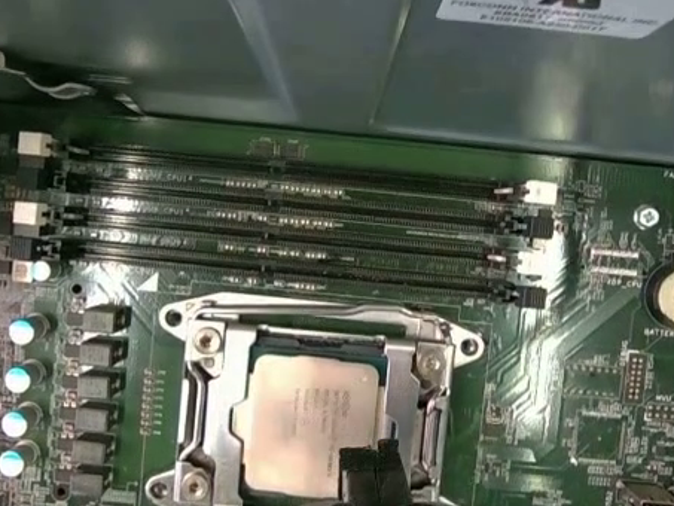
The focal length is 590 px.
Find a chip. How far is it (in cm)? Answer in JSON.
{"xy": [311, 407], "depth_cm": 18.0}
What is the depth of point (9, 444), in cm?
18.8
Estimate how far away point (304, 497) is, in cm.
18.3
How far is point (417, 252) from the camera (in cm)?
18.5
